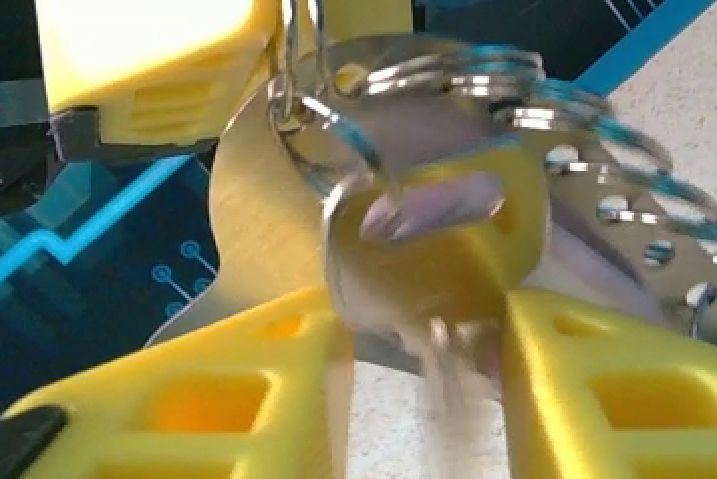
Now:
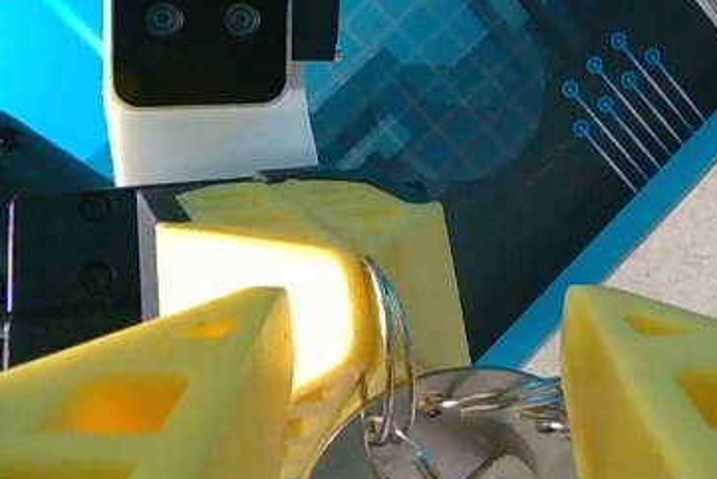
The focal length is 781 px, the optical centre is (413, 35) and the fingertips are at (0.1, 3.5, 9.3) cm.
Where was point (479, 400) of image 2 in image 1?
[417, 67]
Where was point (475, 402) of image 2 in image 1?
[412, 70]
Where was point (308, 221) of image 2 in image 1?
out of view
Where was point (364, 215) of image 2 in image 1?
out of view
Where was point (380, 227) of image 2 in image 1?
out of view
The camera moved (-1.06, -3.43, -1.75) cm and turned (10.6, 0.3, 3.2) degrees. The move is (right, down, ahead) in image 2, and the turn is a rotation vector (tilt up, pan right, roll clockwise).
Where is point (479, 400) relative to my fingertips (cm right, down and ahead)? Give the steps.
In image 1: (417, 67)
Lens distortion: small
Without the rotation = (417, 67) rotated by (-10.6, -0.3, -3.2) degrees = (419, 214)
Parallax in y = 214 - 400 = -186 px
Pixels from centre = 214 - 35 = 179 px
Depth = (focal length * move down - pixels from centre * move ahead) / parallax = (781 * (-3.43) - 179 * (-1.75)) / (-186) = (-2678.83 - (-313.25)) / (-186) = -2365.58 / (-186) = 12.7 cm
Right of the camera = (x - centre x) * depth / focal length = (479 - 413) * 12.7 / 781 = 1.1 cm
Down from the camera = (y - centre y) * depth / focal length = (400 - 35) * 12.7 / 781 = 5.9 cm
Offset = (right, down, depth) - fingertips = (1.1, 5.9, 12.7) - (0.1, 3.5, 9.3) = (1.0, 2.4, 3.4) cm
Would the fingertips close on that exact spot? no
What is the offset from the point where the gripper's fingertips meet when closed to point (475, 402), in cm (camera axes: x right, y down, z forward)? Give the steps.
In image 1: (412, 70)
Lens distortion: small
Without the rotation = (412, 70) rotated by (-10.6, -0.3, -3.2) degrees = (414, 218)
Parallax in y = 218 - 402 = -184 px
Pixels from centre = 218 - 35 = 183 px
Depth = (focal length * move down - pixels from centre * move ahead) / parallax = (781 * (-3.43) - 183 * (-1.75)) / (-184) = (-2678.83 - (-320.25)) / (-184) = -2358.58 / (-184) = 12.8 cm
Right of the camera = (x - centre x) * depth / focal length = (475 - 413) * 12.8 / 781 = 1.0 cm
Down from the camera = (y - centre y) * depth / focal length = (402 - 35) * 12.8 / 781 = 6.0 cm
Offset = (right, down, depth) - fingertips = (1.0, 6.0, 12.8) - (0.1, 3.5, 9.3) = (0.9, 2.5, 3.5) cm
Would the fingertips close on that exact spot? no
